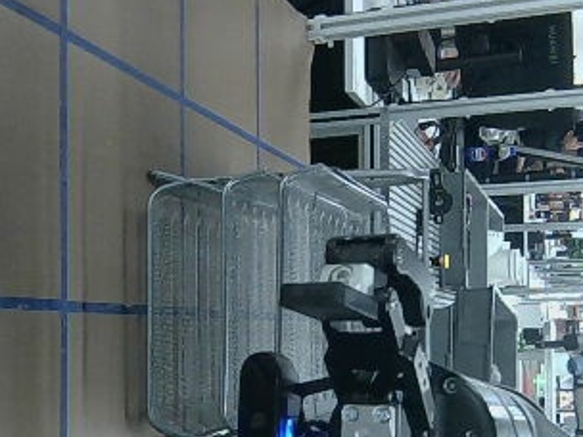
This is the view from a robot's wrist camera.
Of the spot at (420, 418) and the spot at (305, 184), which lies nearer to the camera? spot at (420, 418)
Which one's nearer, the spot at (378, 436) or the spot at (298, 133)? spot at (378, 436)
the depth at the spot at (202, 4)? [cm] 108.6
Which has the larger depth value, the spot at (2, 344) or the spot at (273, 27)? spot at (273, 27)
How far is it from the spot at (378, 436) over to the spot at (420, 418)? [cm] 1.7
